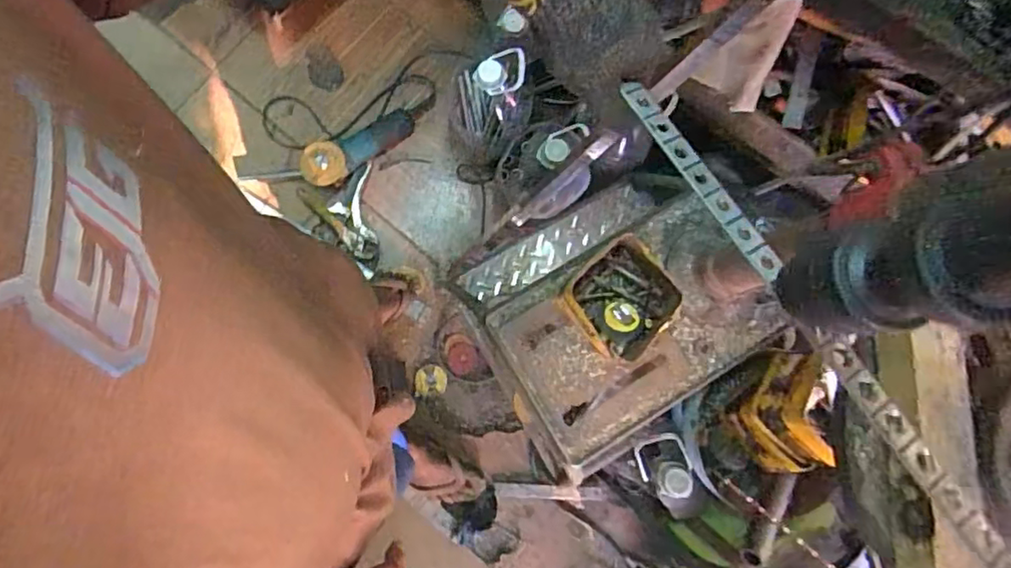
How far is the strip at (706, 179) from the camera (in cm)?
40.1
